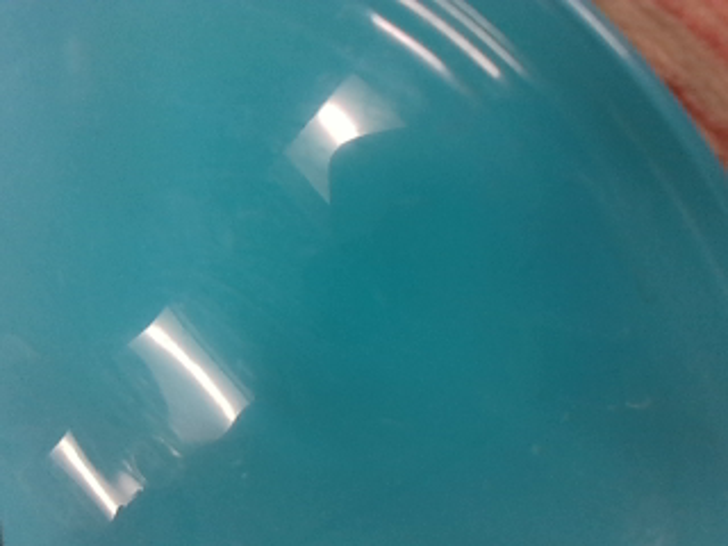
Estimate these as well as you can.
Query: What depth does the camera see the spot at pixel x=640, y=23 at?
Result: 3 inches
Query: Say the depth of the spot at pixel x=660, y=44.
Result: 3 inches
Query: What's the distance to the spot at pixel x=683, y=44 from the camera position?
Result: 3 inches
